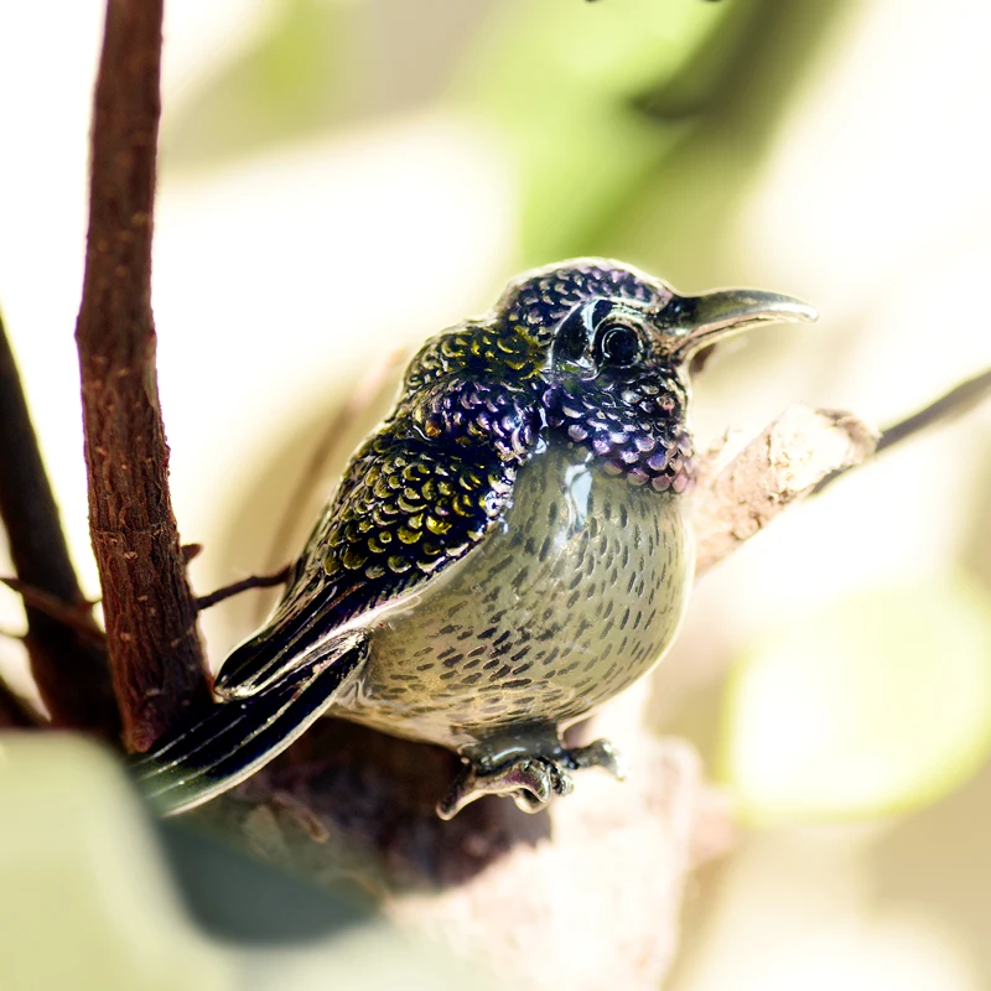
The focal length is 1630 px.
Input: Tell me the distance from the camera to the metal bird figurine. (in inches) Use a full sentence.
Output: From where the picture was taken, the metal bird figurine is about 4.5 inches away.
Input: Would the metal bird figurine go between two walls 0.5 inches apart? Write 1 for yes and 0 for no.
Output: 0
